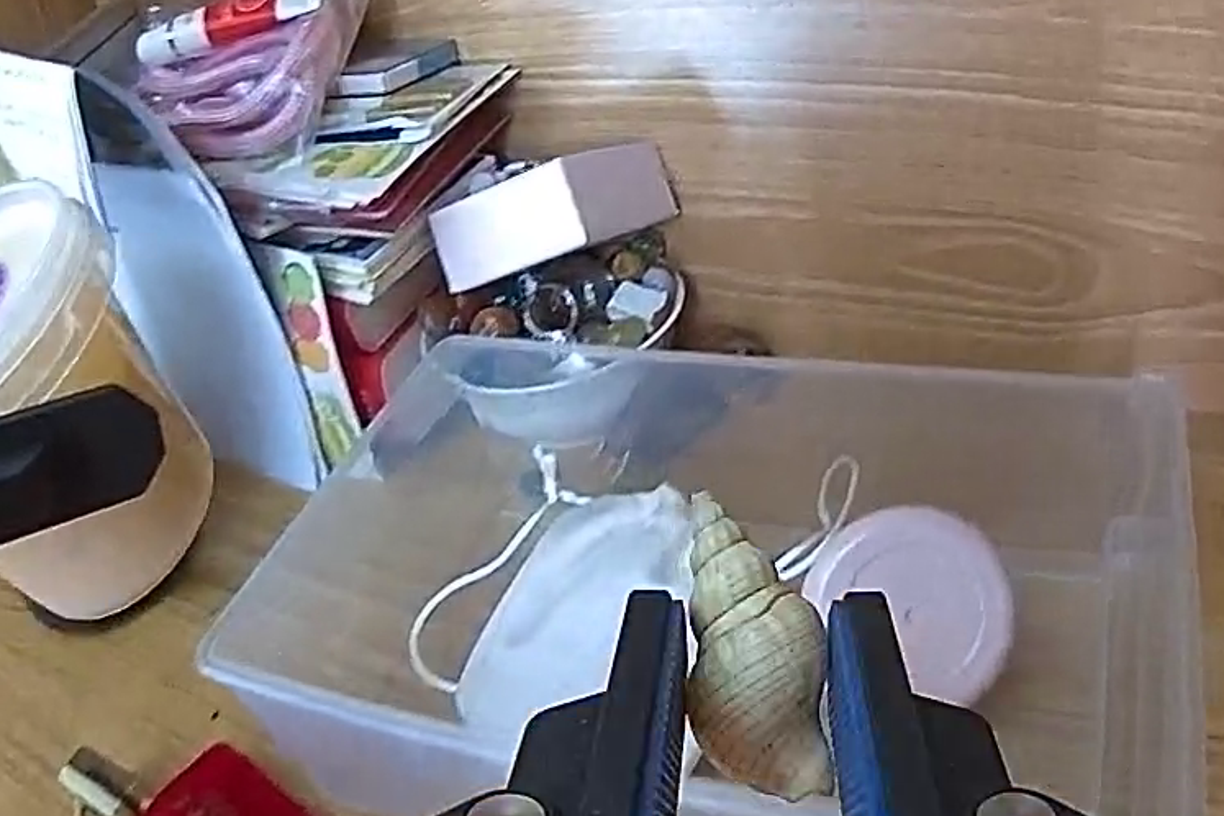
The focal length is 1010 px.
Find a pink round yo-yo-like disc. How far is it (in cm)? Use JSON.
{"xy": [946, 587], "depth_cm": 26.8}
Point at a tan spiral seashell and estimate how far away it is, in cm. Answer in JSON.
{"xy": [756, 682], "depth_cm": 11.6}
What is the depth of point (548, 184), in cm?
35.6
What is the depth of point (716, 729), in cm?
11.7
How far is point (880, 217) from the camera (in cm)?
39.4
